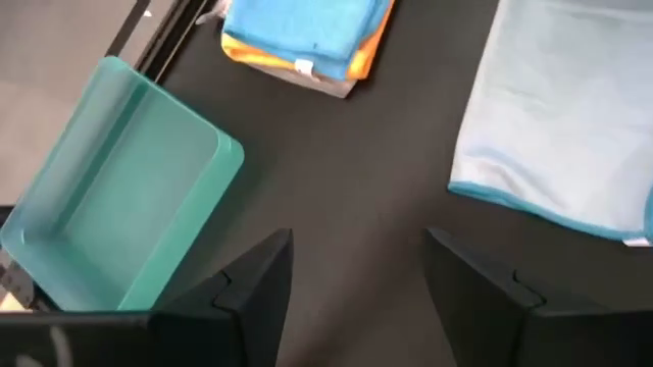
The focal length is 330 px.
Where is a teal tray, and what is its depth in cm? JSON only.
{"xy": [118, 200], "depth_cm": 41.9}
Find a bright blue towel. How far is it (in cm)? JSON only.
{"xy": [313, 31], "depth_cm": 32.7}
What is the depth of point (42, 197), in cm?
39.9
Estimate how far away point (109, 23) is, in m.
1.579
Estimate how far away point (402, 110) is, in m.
0.343
